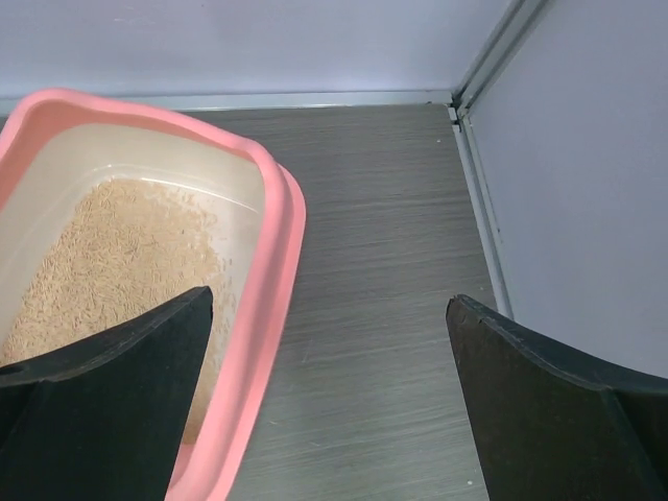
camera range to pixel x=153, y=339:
0.10 m
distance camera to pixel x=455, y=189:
0.55 m
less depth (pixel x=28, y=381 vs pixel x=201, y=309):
pixel x=28, y=381
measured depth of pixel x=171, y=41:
0.46 m
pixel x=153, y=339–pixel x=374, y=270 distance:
0.40 m
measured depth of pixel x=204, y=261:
0.46 m
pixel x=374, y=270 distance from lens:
0.49 m
